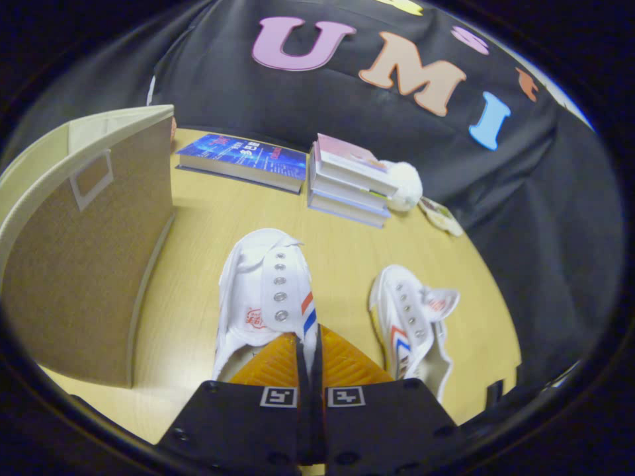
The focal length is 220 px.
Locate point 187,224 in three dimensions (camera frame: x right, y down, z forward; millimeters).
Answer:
(-178, -23, 260)

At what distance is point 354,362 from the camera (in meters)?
0.093

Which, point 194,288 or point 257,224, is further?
point 257,224

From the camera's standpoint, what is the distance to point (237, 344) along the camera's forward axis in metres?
0.125

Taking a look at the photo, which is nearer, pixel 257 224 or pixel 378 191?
pixel 257 224

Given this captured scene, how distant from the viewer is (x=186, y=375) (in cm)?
12.2

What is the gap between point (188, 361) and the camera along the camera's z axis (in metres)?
0.134

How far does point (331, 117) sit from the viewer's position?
2.030 ft

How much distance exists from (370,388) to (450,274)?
1.402 ft

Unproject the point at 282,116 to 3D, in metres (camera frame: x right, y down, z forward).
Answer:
(-0.115, -0.471, 0.618)

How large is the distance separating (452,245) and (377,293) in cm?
40.9

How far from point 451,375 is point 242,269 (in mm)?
310

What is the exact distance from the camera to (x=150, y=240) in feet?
0.619

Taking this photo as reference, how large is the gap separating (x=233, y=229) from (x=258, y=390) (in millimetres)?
254

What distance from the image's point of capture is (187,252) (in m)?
0.225

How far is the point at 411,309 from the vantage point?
201mm

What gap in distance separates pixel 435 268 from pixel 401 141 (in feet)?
1.748

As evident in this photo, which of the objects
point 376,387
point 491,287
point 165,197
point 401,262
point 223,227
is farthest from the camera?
point 491,287

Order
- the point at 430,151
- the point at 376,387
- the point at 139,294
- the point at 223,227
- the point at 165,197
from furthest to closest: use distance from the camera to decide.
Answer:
the point at 430,151 → the point at 223,227 → the point at 165,197 → the point at 139,294 → the point at 376,387

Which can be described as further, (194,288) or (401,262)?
(401,262)

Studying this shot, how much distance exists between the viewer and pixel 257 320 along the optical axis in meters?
0.143

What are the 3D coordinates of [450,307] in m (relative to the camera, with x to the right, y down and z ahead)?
(0.135, 0.079, 0.179)

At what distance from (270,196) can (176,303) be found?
26.8 centimetres
